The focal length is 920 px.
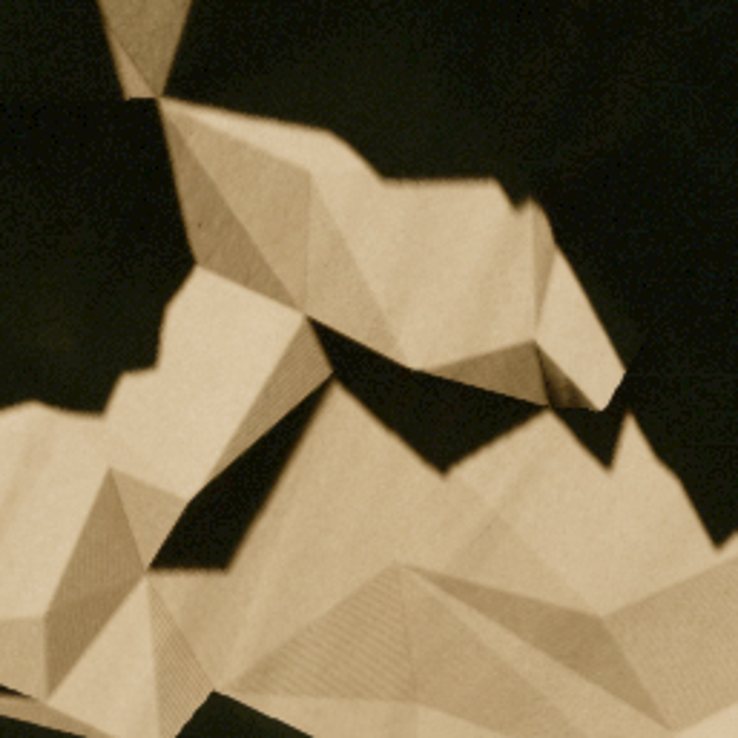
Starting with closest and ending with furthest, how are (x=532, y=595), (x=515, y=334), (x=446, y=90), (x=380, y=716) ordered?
(x=446, y=90) < (x=515, y=334) < (x=532, y=595) < (x=380, y=716)

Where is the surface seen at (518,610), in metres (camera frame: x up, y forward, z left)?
(-1.09, 4.56, -0.63)

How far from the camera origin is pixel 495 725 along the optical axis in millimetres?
4921

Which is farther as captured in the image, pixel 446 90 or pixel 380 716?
pixel 380 716

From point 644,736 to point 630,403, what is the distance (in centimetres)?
174

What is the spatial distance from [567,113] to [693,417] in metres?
1.46

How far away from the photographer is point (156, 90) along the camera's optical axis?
334cm

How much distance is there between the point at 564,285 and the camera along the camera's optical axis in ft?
13.1

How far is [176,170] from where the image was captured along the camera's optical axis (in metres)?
3.56

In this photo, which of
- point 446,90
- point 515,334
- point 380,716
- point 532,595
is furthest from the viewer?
point 380,716

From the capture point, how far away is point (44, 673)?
3.96 metres

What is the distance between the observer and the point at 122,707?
418 cm

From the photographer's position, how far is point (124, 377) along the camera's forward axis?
3843mm

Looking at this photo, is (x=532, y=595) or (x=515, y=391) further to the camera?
(x=532, y=595)

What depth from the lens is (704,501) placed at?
174 inches

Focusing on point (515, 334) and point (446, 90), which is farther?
point (515, 334)

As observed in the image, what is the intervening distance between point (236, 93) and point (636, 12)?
1466mm

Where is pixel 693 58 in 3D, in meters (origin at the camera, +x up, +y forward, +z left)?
(1.14, 3.57, -1.12)

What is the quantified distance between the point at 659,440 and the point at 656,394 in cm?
21

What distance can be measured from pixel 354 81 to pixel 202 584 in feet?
7.73

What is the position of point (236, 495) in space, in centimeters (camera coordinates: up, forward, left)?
(-56, 417, 63)

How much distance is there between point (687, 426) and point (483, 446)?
85 cm

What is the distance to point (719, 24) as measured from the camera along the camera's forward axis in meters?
3.50
